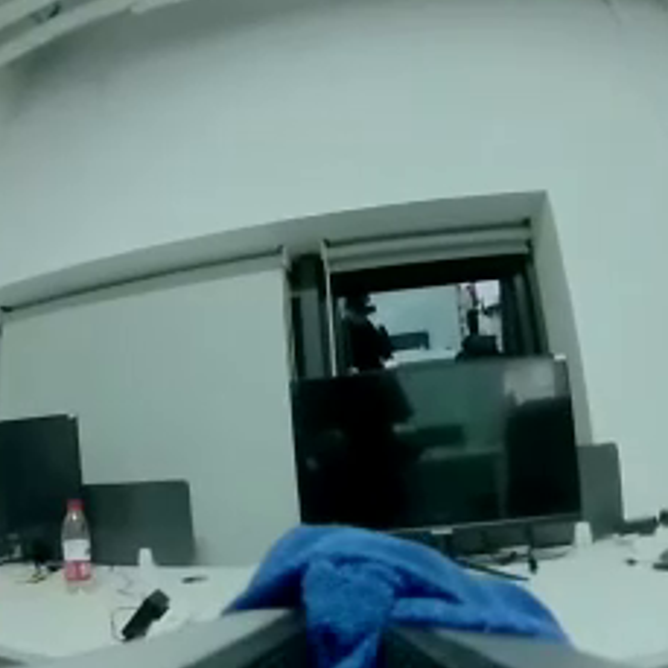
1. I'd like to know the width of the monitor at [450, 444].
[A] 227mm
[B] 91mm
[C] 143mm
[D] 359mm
D
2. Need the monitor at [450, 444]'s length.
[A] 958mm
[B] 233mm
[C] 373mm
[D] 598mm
D
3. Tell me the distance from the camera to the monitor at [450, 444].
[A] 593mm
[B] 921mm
B
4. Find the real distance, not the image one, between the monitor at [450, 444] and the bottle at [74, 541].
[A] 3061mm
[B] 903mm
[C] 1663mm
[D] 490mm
B
